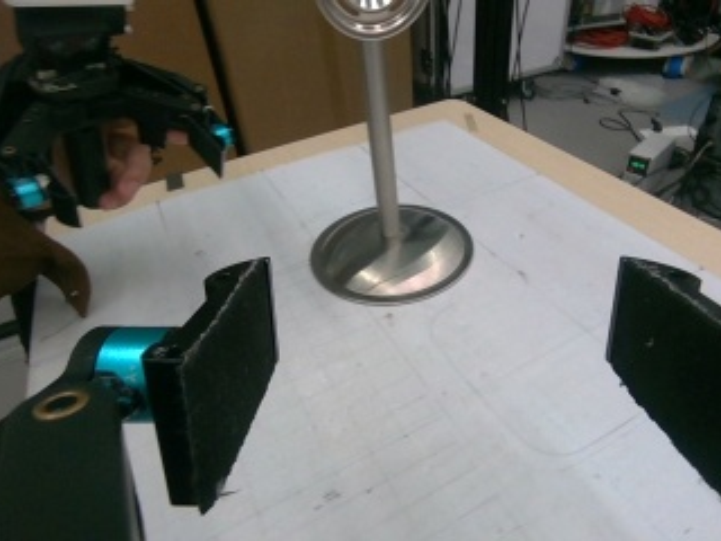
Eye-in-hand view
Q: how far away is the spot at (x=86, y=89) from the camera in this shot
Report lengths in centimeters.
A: 30.6 centimeters
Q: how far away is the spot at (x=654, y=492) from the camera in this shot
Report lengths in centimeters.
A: 25.5 centimeters
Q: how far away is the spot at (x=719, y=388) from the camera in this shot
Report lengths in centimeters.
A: 7.0 centimeters
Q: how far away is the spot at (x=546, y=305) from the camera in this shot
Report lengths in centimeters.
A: 37.4 centimeters
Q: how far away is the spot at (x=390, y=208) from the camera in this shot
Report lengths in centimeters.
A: 41.9 centimeters
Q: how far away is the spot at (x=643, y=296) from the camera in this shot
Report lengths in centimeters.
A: 9.0 centimeters
